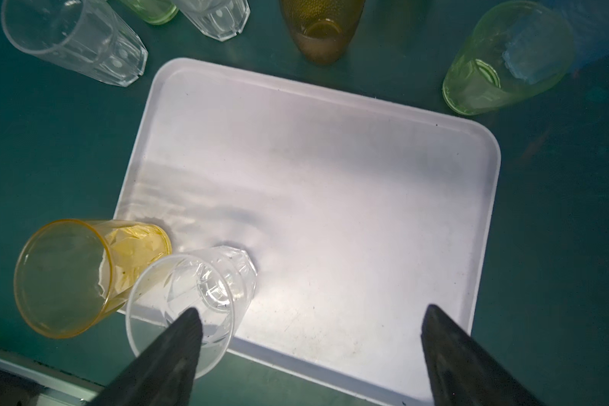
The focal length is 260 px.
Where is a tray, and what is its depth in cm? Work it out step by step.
Position in the image: (347, 186)
Endpoints: (124, 179), (479, 278)
Apparent size = sqrt((479 - 124)^2 + (278 - 179)^2) = 369 px
Actual size ≈ 39.2 cm
Depth = focal length * actual size / apparent size = 260 * 39.2 / 369 = 27.6 cm
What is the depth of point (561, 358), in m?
0.248
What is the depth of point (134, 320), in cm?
19.4
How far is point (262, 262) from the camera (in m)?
0.277
